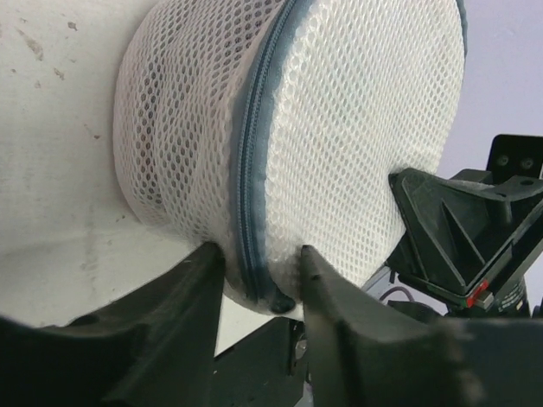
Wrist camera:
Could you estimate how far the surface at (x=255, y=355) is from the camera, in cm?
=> 35.5cm
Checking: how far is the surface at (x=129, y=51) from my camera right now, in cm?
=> 18.0cm
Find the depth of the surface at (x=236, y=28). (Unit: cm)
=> 13.1cm
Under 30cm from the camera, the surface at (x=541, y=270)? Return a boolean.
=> False
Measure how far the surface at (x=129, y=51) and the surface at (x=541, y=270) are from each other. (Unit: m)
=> 0.683m
